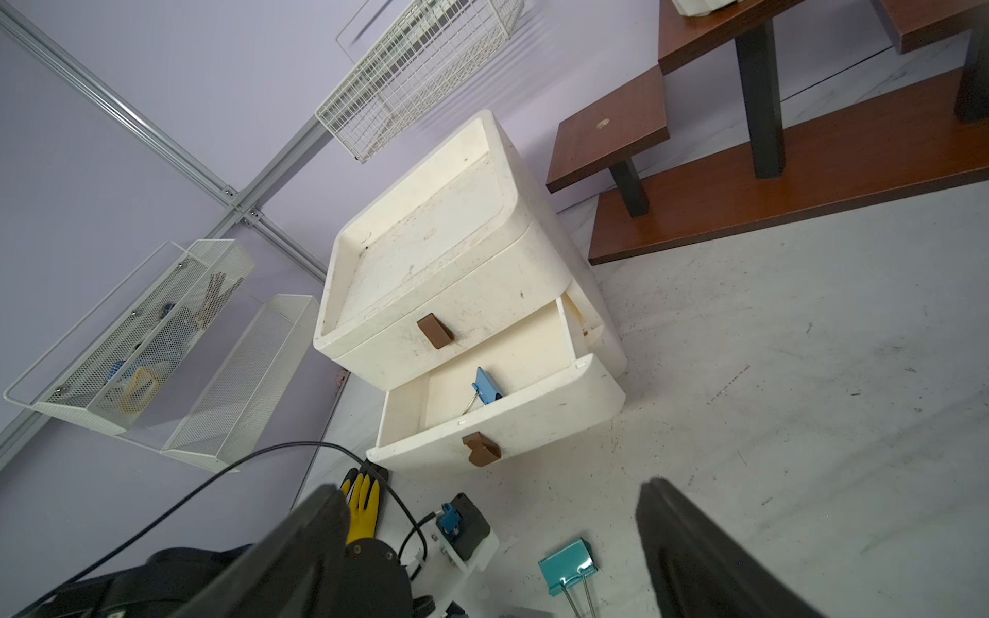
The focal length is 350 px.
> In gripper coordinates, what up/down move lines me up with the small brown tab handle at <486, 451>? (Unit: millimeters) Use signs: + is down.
+178
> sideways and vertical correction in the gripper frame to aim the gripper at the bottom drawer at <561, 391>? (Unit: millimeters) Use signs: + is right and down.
[+60, +107]
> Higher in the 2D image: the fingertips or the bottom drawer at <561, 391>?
the bottom drawer at <561, 391>
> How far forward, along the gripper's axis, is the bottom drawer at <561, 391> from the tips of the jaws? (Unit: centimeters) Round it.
17
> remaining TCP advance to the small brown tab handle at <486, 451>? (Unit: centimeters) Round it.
17
